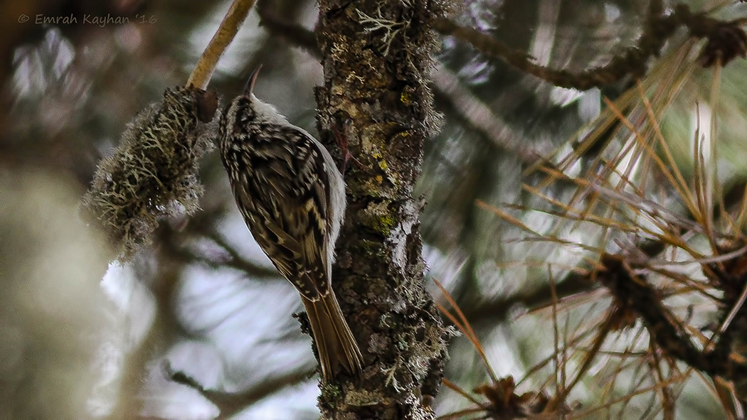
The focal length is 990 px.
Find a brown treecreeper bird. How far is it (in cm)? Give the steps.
Location: (290, 212)
Opposite edges: (248, 82), (351, 373)
Span in pixels = √((351 − 248)² + (373 − 82)²) = 309 px
Real span ≈ 12.5 cm
Depth = focal length × real span ÷ span in pixels = 990 × 12.5 ÷ 309 = 40.0 cm
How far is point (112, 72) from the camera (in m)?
0.410
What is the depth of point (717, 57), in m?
0.277
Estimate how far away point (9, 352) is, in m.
0.329
